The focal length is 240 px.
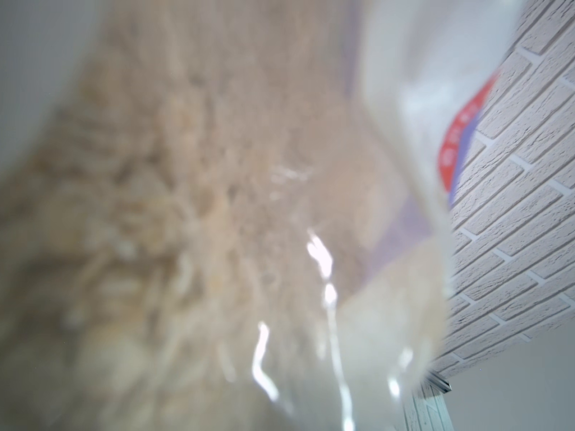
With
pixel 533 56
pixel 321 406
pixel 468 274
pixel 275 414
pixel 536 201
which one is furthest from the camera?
pixel 468 274

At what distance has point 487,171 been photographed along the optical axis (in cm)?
53.8

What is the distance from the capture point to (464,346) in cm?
73.0

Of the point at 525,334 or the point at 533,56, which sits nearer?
the point at 533,56

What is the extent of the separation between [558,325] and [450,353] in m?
0.25

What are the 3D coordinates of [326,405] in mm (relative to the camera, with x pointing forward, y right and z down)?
(112, 17, 80)

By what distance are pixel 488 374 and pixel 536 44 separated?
0.76 m

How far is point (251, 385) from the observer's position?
0.226 ft

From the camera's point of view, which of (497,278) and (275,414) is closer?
(275,414)

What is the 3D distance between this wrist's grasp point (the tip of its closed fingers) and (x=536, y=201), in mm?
695

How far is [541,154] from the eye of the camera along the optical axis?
50.3 cm

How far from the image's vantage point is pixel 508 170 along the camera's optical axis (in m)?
0.53

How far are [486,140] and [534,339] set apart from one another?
52.9 cm

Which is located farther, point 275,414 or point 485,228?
point 485,228

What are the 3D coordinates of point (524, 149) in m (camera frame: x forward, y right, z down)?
(0.505, 0.462, -0.122)

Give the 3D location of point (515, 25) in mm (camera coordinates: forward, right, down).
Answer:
(434, 385, -301)

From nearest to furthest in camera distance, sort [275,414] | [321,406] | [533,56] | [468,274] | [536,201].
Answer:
[275,414] → [321,406] → [533,56] → [536,201] → [468,274]

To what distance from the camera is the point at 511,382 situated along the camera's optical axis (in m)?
0.70

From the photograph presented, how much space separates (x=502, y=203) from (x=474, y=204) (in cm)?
4.9

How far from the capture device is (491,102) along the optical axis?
48.3 cm

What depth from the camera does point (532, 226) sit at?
0.57 m

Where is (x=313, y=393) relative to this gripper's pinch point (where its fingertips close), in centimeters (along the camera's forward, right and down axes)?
(0.3, 1.6, 1.7)

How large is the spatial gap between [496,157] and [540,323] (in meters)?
0.44

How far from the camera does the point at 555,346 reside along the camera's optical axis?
66.0 cm

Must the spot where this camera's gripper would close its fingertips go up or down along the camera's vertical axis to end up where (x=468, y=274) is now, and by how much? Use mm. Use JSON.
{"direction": "down", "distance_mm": 90}

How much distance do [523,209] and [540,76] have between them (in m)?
0.25
